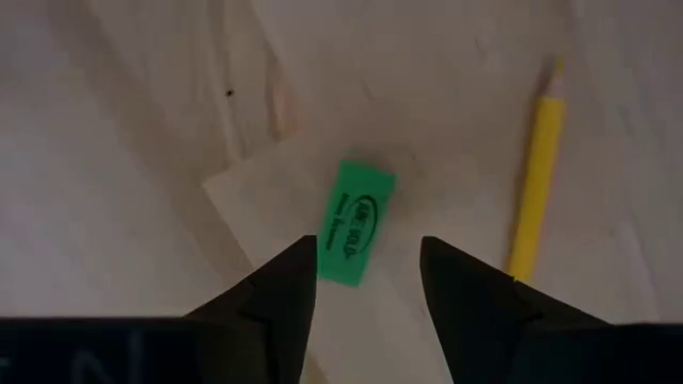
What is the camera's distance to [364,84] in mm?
117

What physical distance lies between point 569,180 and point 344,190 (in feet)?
0.274

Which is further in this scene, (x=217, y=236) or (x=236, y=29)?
(x=217, y=236)

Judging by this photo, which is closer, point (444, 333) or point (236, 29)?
point (444, 333)

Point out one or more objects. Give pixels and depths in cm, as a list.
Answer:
- long yellow pencil [536, 176]: 12.2 cm
- green eraser [358, 223]: 12.5 cm

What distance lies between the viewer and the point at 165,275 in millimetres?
137

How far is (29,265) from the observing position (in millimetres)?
136

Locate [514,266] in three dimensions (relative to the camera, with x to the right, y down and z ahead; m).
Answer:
(0.066, 0.027, 0.133)

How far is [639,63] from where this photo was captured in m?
0.115

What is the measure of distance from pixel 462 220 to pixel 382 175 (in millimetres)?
37

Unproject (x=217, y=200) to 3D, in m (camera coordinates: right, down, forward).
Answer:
(-0.047, 0.002, 0.128)

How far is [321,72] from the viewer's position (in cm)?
11.6

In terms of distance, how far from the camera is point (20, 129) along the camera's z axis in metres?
0.121

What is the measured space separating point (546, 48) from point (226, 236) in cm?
13.1

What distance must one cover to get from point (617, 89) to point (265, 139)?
0.404 feet

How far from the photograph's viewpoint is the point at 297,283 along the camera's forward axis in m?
0.075

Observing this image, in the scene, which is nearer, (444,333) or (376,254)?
(444,333)

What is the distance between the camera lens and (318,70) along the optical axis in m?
0.116
